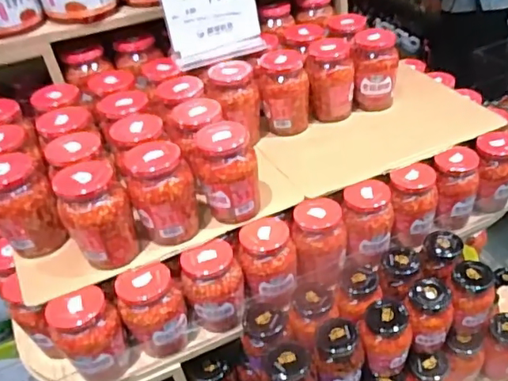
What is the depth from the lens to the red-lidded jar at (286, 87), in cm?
85.6
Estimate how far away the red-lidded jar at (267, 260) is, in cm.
73.8
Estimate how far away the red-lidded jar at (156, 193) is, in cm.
66.6
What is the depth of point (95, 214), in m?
0.606
